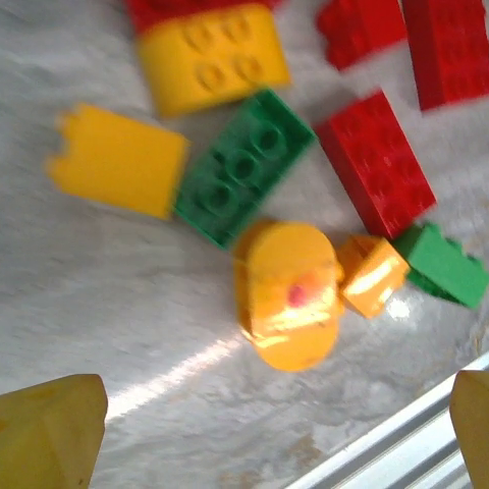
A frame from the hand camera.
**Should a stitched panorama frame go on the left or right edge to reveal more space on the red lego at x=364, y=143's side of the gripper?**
Right

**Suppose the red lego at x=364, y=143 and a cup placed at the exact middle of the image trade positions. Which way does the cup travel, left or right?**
Right

